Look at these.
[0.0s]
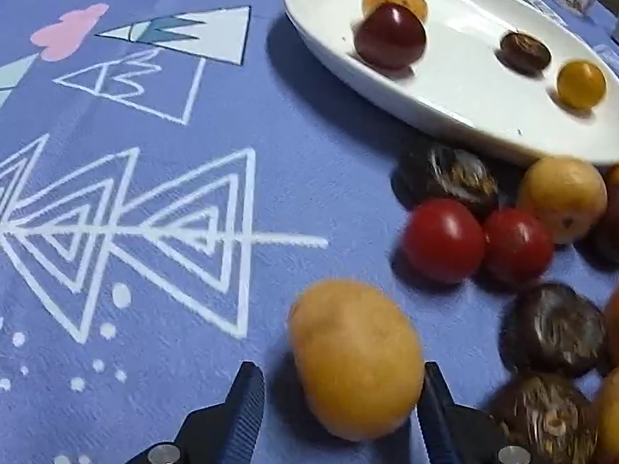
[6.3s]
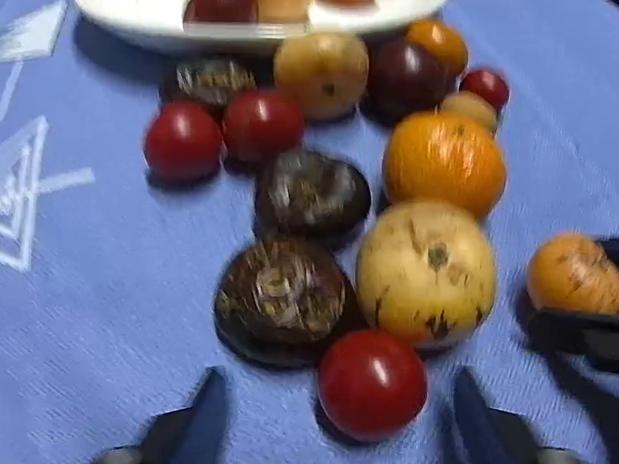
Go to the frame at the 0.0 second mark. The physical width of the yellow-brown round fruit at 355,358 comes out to 3.2 centimeters.
